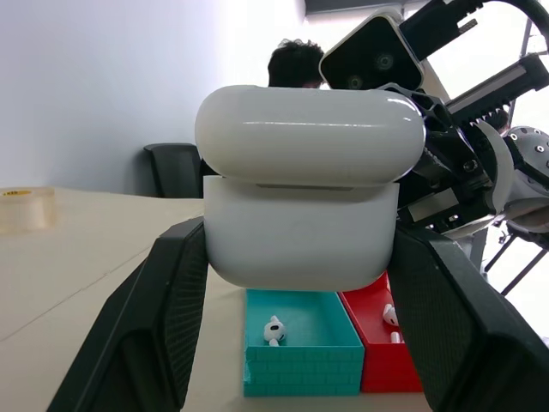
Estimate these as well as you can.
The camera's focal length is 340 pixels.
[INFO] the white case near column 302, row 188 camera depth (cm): 8.3
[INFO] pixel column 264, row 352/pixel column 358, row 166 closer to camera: pixel column 358, row 166
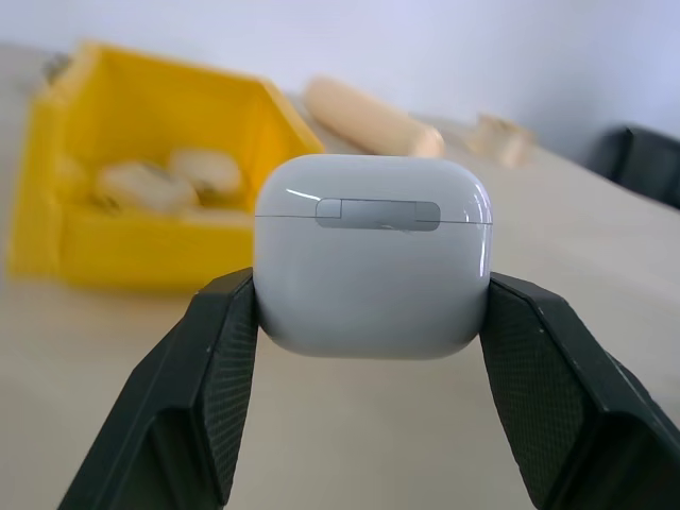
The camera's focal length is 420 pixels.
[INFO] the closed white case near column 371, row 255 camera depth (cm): 8.5
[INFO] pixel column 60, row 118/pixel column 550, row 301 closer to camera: pixel column 550, row 301
